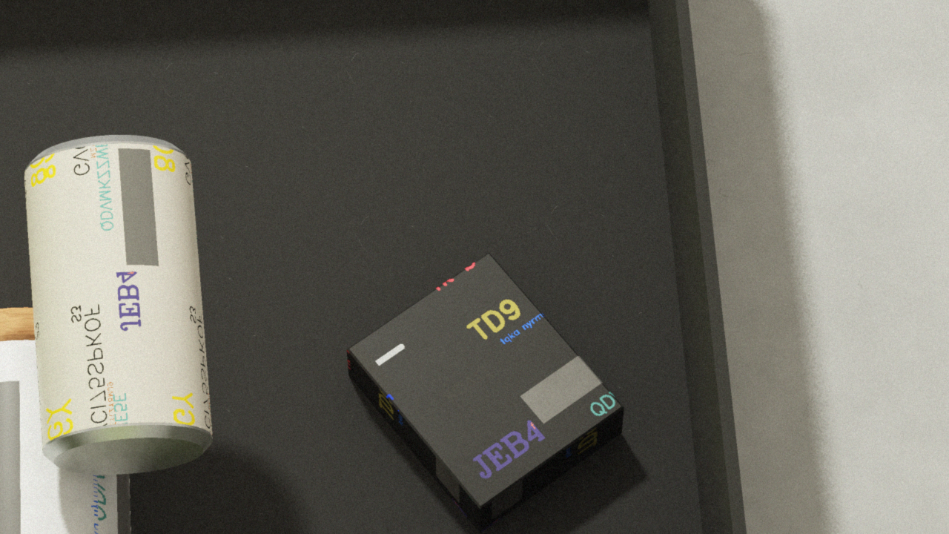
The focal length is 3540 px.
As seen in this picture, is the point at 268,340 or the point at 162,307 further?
the point at 268,340

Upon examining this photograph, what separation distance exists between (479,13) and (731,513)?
0.33 m

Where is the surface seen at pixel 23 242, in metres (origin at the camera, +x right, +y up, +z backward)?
(-0.195, 0.011, -1.533)

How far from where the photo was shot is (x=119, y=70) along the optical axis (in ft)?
5.16

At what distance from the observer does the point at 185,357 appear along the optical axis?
4.480 ft

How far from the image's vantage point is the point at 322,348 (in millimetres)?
1509

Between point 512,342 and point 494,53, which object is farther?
point 494,53

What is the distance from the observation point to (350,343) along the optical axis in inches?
59.46

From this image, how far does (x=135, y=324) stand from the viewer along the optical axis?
1.36 metres

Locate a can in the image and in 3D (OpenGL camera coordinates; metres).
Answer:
[117, 305], at (-0.137, -0.015, -1.358)

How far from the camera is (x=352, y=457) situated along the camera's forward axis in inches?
58.50

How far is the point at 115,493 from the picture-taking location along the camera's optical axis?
1.41 m

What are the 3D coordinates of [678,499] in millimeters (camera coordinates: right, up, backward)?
(85, -97, -1477)

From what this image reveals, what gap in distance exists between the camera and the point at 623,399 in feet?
4.92

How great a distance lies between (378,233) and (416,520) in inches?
5.36

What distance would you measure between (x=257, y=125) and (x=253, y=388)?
0.13 metres

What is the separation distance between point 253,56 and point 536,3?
129 mm
